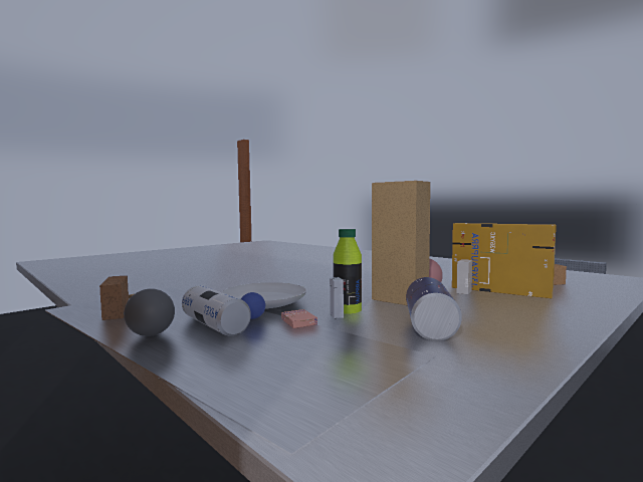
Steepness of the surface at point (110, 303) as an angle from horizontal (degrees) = 90
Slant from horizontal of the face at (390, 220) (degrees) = 90
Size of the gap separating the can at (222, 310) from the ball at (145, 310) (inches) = 1.1
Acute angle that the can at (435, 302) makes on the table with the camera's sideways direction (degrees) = 81
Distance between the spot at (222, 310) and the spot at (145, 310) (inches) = 4.0
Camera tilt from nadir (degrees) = 85
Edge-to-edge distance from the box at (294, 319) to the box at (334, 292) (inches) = 1.5
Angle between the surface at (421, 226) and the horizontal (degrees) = 90
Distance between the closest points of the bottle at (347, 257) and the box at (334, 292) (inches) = 0.3
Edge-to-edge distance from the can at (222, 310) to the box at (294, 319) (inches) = 2.4
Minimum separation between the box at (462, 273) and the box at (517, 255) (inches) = 0.5
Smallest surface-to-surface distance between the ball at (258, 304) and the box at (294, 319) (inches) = 1.1
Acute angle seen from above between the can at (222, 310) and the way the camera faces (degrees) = 40
